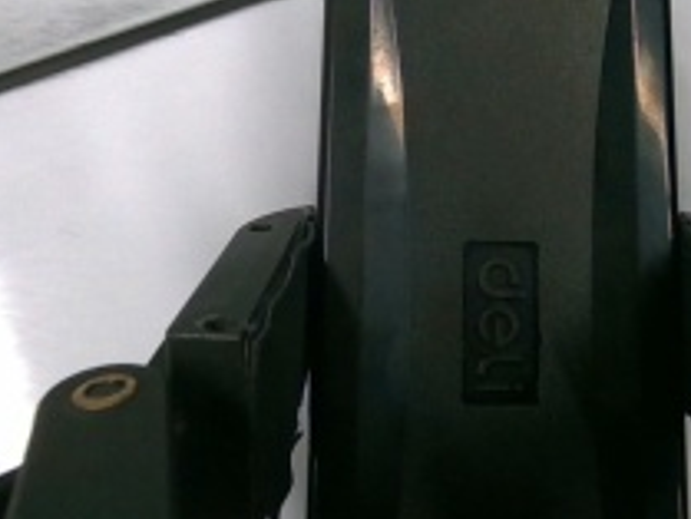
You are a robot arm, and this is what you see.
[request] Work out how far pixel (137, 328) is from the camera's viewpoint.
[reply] I'd estimate 12.0cm.
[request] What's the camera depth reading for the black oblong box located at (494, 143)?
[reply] The black oblong box located at (494, 143) sits about 8.3cm away.
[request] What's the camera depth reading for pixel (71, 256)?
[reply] Approximately 12.1cm.
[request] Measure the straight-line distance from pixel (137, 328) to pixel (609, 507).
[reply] My estimate is 7.7cm.
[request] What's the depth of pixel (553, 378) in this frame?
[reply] The depth is 8.0cm.
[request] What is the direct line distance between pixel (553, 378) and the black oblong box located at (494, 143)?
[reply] I'd say 2.8cm.
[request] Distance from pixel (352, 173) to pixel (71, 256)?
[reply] My estimate is 5.8cm.
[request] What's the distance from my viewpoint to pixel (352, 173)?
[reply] It's roughly 8.5cm from the lens.
